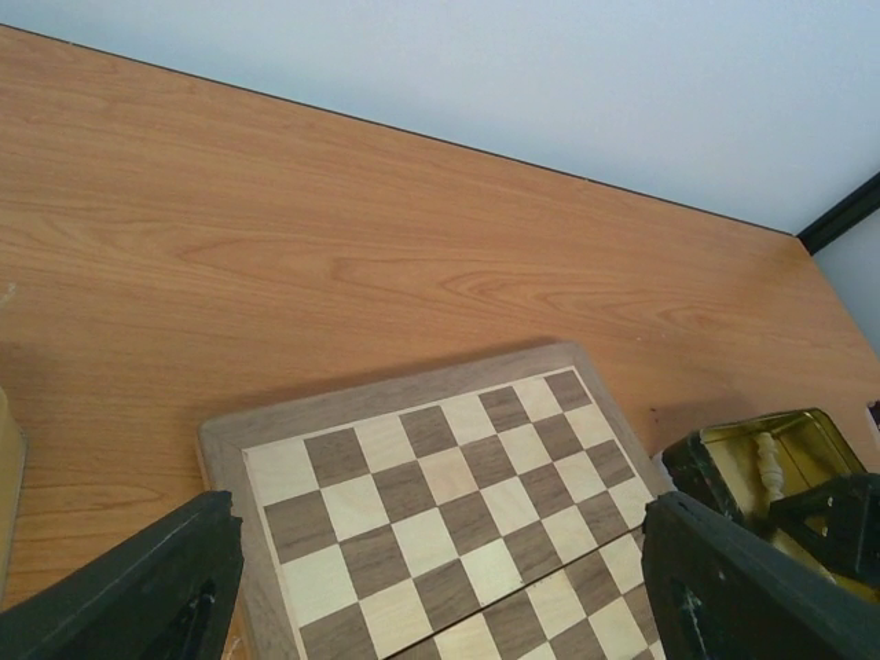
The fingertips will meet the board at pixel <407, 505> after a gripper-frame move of 1.9 centimeters to the left, 14.4 centimeters down and 16.2 centimeters forward.
